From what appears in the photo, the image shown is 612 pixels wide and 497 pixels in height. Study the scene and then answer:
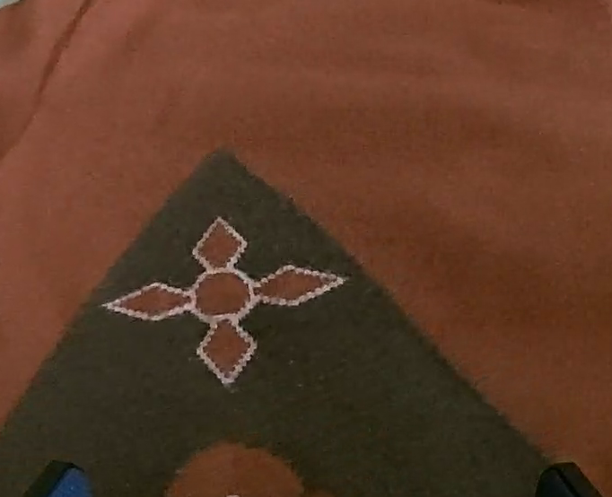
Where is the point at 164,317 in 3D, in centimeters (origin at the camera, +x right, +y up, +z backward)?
(-4.7, -2.2, -17.9)

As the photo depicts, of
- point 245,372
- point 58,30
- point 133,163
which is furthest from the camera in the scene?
point 58,30

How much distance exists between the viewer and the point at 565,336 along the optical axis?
17.6 centimetres

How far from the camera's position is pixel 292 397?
165 mm

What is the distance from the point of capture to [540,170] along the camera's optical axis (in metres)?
0.215

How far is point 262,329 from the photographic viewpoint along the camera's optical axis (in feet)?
0.584

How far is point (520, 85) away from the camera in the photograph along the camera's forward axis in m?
0.244

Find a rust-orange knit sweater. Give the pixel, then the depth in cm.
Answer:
(504, 208), 20.5 cm

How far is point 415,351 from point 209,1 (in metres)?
0.220

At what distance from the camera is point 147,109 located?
23.2 centimetres

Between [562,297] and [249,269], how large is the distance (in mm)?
113

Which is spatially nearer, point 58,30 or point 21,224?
point 21,224

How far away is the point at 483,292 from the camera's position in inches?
7.37

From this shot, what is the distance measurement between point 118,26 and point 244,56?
0.076 m

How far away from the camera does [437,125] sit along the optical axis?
22.8 cm

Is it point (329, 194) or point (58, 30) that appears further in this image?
point (58, 30)

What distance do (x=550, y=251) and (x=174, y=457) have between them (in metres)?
0.151

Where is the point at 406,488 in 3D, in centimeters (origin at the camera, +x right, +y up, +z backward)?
(2.9, -6.9, -14.9)
